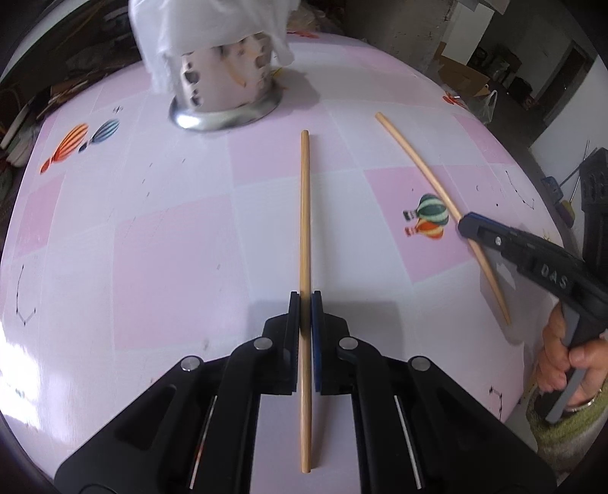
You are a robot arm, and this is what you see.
What's the range from the camera to pixel (281, 76)?
Answer: 8.8 inches
Going by depth from the camera, is pixel (486, 166) the nearer one relative to pixel (311, 57)? Yes or no?
Answer: yes
camera to pixel (264, 219) distance pls
Answer: 5.9 inches
camera to pixel (371, 46) distance pls
Answer: 12.5 inches
How far does the camera sit from pixel (194, 94)?
Answer: 5.9 inches
I'd like the distance from the camera to pixel (416, 369).
Answer: 2.4 inches
Estimate how far pixel (486, 166) lies from pixel (371, 46) in the physical scene.
Answer: 12.4 inches
